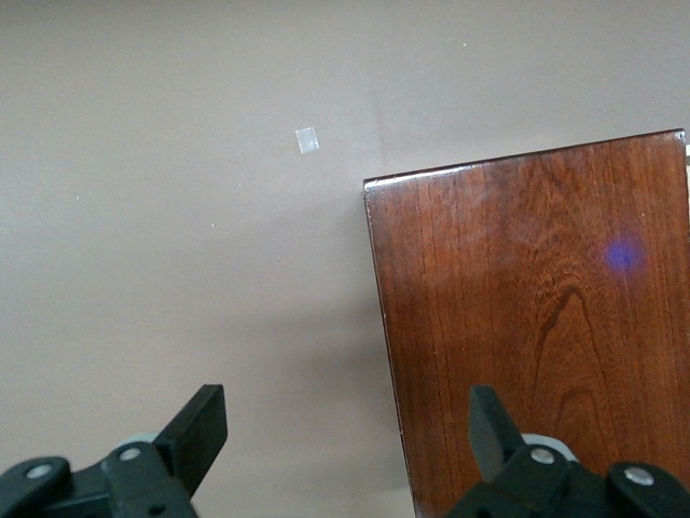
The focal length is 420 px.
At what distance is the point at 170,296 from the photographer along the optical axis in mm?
558

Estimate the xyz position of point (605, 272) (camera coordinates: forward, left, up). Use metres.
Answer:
(0.338, -0.210, -0.007)

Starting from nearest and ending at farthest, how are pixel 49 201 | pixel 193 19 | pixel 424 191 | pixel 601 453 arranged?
1. pixel 424 191
2. pixel 601 453
3. pixel 193 19
4. pixel 49 201

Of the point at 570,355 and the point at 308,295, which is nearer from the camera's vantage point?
the point at 570,355

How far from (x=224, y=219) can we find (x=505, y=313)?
36.5cm

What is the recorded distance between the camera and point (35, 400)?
583 millimetres

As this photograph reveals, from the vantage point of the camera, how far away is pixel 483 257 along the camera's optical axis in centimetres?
33.7

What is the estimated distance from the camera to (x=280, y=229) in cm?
54.3

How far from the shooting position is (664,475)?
9.4cm

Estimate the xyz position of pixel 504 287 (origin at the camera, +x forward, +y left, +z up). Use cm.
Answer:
(34.0, -12.7, -1.9)

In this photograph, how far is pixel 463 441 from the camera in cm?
35.7

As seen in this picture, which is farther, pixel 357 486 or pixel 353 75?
pixel 357 486

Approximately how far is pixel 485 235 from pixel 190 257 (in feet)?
1.263

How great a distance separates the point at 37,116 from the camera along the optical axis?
53.0 centimetres

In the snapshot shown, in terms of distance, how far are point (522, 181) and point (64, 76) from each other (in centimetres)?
56.0

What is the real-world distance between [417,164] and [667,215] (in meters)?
0.272

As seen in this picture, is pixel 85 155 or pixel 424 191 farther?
pixel 85 155

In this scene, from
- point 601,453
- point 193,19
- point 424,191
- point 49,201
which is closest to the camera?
point 424,191

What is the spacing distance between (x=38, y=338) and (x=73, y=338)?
5.0 centimetres

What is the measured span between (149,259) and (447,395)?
418mm

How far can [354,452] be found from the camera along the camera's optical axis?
0.581 meters

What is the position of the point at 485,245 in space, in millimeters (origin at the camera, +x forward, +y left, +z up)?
(336, -111, 15)

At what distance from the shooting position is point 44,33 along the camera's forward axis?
1.695 ft
